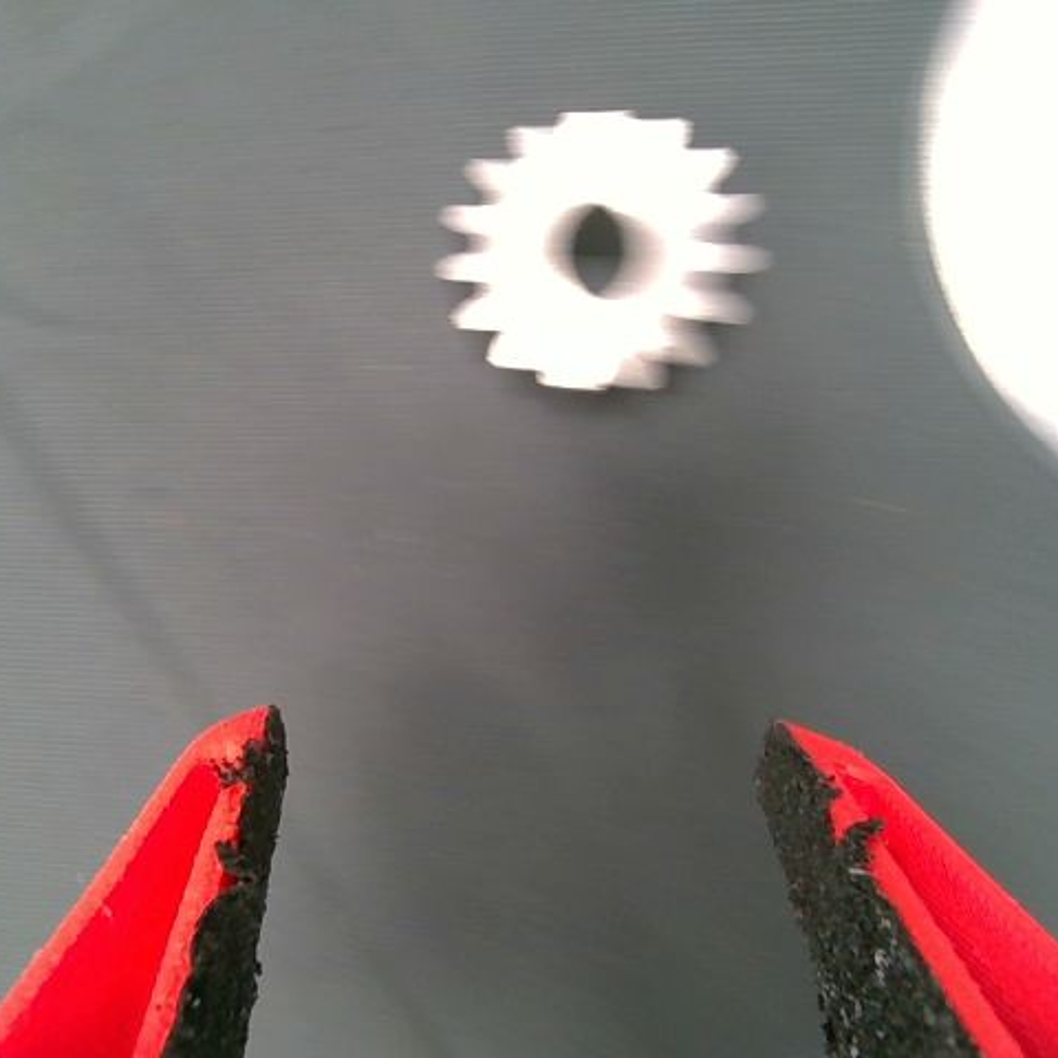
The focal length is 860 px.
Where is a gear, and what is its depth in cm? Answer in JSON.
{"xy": [618, 164], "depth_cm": 13.3}
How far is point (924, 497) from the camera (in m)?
0.14
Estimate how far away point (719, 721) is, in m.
0.15
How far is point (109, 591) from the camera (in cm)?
16.2
